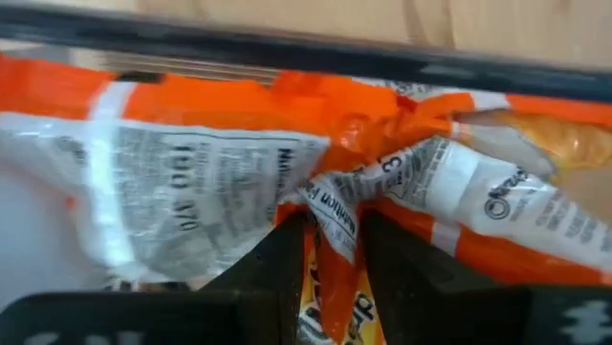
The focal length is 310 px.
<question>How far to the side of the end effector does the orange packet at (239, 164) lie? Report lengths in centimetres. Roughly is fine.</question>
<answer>3 cm left, approximately.</answer>
